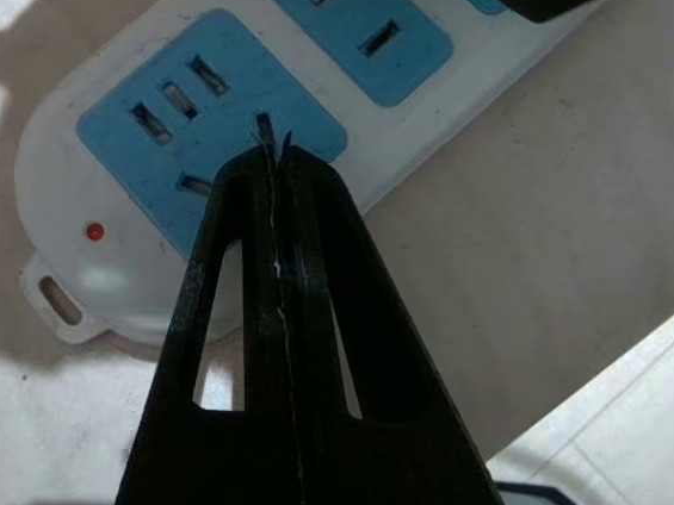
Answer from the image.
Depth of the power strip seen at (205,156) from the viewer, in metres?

0.141 metres

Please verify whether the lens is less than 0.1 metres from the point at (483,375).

nope

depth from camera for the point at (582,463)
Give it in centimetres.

85.9 centimetres

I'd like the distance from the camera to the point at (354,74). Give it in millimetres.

144 millimetres

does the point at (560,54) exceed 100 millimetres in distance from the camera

yep

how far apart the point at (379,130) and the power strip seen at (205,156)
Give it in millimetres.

32 millimetres

